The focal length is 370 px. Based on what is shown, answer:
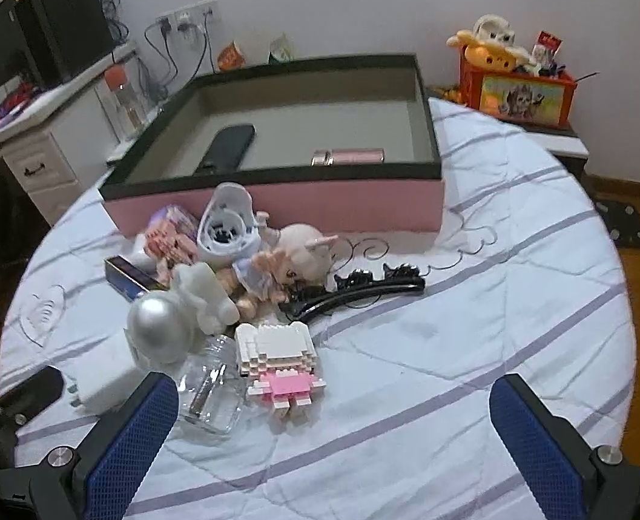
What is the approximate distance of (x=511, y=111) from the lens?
2.963 feet

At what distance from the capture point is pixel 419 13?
939mm

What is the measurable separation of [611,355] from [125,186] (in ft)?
1.244

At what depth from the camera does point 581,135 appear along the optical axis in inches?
43.58

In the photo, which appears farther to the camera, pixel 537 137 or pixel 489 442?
pixel 537 137

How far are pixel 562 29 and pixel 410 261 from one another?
1189 mm

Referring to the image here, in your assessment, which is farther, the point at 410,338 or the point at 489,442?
the point at 410,338

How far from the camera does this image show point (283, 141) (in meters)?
0.377

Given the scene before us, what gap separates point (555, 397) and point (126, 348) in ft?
0.862

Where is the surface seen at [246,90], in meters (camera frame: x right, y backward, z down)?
(-0.094, -0.434, -0.215)

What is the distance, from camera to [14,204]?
55.44 inches

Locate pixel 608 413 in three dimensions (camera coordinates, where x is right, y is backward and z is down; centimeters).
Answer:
(16.7, -15.5, 8.8)

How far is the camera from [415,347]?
20.8 centimetres

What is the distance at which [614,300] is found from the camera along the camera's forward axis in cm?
20.0

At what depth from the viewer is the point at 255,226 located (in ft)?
0.835

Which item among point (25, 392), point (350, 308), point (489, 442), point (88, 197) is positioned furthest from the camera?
point (88, 197)

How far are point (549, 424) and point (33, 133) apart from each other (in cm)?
122.5

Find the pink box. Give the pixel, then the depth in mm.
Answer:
(278, 204), 270 mm
